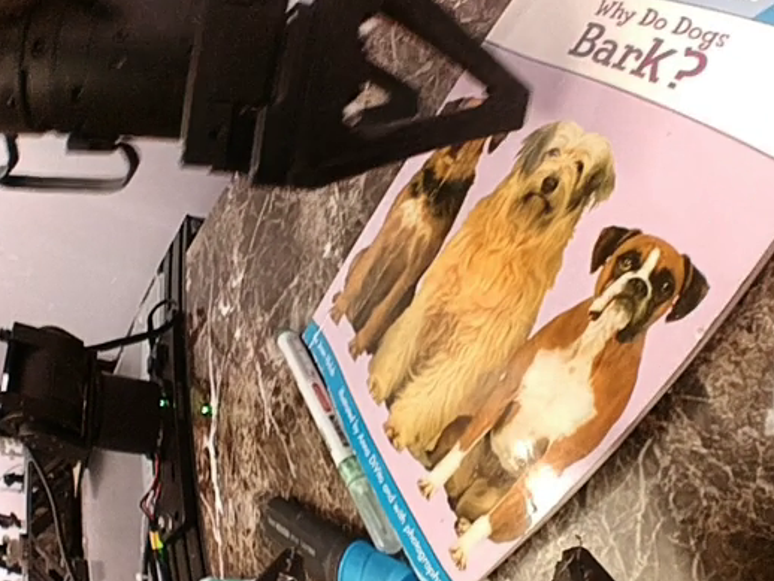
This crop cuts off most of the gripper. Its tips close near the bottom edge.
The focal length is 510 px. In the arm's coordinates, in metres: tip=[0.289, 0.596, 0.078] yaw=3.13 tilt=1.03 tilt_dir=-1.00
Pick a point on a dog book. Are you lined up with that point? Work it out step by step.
Dog book: at (540, 274)
Going straight down, the gripper lands at: (554, 555)
Error right in the picture: about 0.000 m
Error up in the picture: about 0.083 m
Picture right, in the arm's axes = (cos(yaw), sin(yaw)) = (cos(3.13), sin(3.13)) = (-1.000, 0.012)
Picture up, in the arm's axes = (-sin(yaw), cos(yaw)) = (-0.012, -1.000)
Move = error right * picture right + error up * picture up = 0.000 * (-1.000, 0.012) + 0.083 * (-0.012, -1.000) = (-0.001, -0.083) m
Goal = tip + move = (0.289, 0.596) + (-0.001, -0.083) = (0.288, 0.513) m
Distance to move = sqrt((-0.001)^2 + (-0.083)^2) = 0.083 m
Lined up (within 0.02 m)? 0.083 >= 0.02, so no
